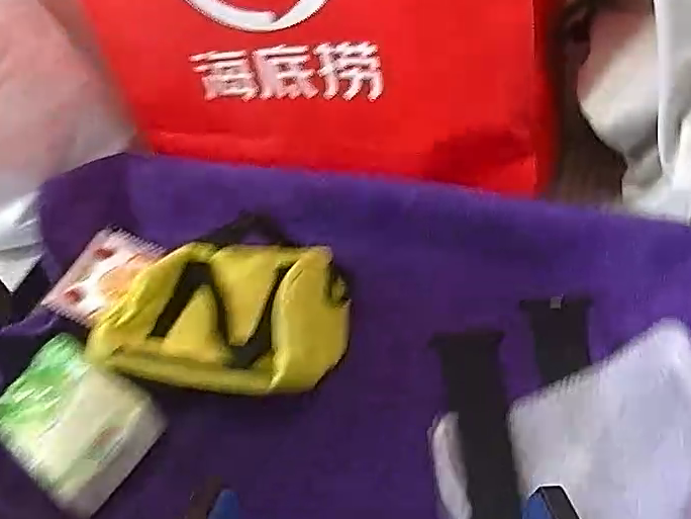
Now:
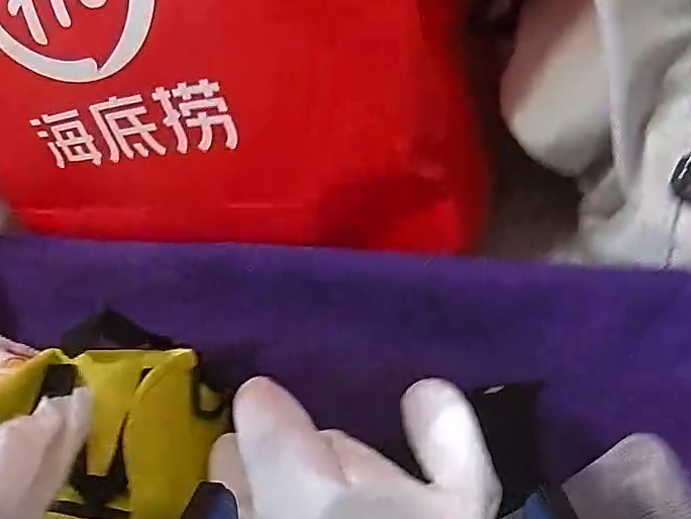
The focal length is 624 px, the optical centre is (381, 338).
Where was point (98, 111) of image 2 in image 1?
[263, 55]
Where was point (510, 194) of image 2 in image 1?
[568, 165]
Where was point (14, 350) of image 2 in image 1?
[142, 248]
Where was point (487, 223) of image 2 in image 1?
[551, 183]
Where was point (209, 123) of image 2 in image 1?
[359, 77]
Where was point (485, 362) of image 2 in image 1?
[549, 282]
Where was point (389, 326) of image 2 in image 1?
[478, 249]
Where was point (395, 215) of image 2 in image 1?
[491, 166]
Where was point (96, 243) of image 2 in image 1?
[227, 165]
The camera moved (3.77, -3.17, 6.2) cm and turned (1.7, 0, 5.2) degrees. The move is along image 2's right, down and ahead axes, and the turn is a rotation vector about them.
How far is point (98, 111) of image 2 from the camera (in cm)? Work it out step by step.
Match in image 1: (263, 55)
Lens distortion: too large to triangulate
Estimated depth ~ 20.0 cm
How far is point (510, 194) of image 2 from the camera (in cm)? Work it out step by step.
Match in image 1: (568, 165)
Lens distortion: too large to triangulate
Estimated depth ~ 26.7 cm
